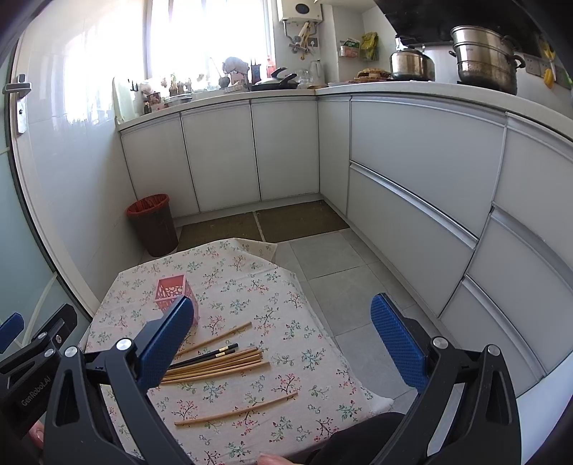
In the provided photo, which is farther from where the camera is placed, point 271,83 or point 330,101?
point 271,83

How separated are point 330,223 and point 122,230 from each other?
1.19 meters

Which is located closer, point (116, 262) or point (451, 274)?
point (451, 274)

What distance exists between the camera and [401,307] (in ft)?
2.45

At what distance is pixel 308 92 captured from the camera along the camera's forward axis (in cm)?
108.5

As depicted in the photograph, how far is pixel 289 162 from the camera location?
1323 mm

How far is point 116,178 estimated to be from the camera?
91.3 centimetres

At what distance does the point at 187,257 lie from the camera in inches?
26.07

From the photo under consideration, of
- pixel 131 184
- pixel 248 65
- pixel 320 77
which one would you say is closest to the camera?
pixel 131 184

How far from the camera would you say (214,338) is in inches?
16.82

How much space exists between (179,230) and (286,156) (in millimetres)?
835

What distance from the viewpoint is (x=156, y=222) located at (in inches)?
40.49

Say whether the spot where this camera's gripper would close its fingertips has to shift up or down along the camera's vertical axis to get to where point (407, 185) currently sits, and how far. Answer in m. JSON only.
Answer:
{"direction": "up", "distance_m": 0.213}

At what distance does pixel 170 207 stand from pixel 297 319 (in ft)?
3.82

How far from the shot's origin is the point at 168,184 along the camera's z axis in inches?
47.00

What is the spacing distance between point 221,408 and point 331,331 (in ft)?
1.64

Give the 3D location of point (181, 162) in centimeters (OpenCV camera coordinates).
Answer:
(-59.2, -43.5, 114.5)

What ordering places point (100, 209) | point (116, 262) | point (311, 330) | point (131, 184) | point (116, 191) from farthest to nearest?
point (131, 184)
point (116, 191)
point (116, 262)
point (100, 209)
point (311, 330)

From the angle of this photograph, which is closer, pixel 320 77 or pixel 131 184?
pixel 131 184

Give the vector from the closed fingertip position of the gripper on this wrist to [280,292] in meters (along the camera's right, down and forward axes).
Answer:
(-0.008, 0.103, 0.408)

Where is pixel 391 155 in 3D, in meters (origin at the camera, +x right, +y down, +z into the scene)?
(0.394, -0.297, 0.697)

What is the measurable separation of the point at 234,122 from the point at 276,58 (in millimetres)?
858

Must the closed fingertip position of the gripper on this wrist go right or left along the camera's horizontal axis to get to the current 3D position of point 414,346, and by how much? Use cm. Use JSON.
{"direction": "right", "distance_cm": 5.1}

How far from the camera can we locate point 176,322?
91 millimetres

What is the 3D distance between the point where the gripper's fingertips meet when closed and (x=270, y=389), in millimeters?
317

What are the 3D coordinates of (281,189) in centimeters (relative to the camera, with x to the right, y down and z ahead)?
(-1.1, -30.8, 141.2)

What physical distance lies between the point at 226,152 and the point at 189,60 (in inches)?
41.42
